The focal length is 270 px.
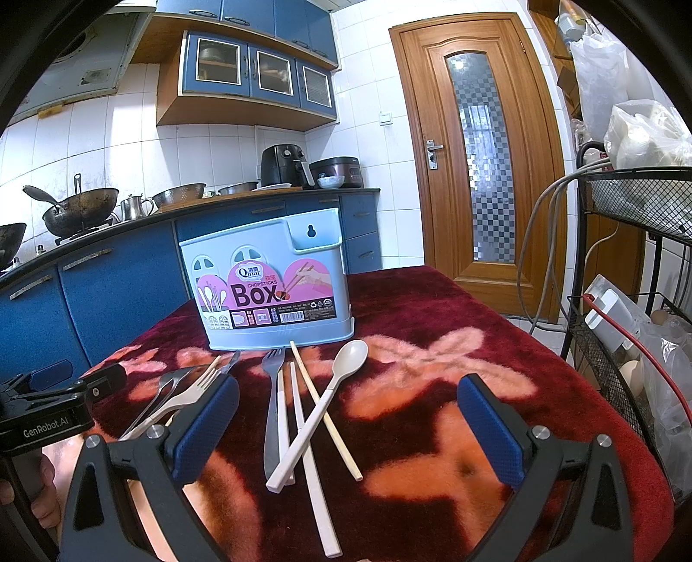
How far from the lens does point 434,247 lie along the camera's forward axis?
151.6 cm

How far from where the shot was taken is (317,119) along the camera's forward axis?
1.43 meters

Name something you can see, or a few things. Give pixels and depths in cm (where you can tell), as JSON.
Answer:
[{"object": "wooden door", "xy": [476, 164], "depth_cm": 120.4}, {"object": "black wire rack", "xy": [611, 380]}, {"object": "light blue chopstick box", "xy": [270, 285], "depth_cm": 26.9}, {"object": "beige spoon", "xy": [322, 407], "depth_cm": 16.6}]

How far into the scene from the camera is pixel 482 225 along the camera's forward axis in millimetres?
1319

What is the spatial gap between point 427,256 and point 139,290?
1.48 m

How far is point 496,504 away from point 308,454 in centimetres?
10.7

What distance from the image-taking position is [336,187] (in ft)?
4.28

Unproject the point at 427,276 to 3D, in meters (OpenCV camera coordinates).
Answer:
(0.149, -0.044, 0.472)

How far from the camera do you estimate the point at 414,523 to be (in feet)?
0.28

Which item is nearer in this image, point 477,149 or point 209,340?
point 209,340

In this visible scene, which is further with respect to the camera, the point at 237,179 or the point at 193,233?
the point at 237,179

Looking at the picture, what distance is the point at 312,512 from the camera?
100 millimetres

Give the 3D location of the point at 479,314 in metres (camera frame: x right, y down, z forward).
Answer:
(0.166, 0.017, 0.302)

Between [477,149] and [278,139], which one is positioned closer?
[477,149]

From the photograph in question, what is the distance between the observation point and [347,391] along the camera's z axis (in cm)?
19.5

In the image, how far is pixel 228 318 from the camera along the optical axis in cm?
28.8

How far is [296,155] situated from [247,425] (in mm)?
1357

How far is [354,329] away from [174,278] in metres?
0.62
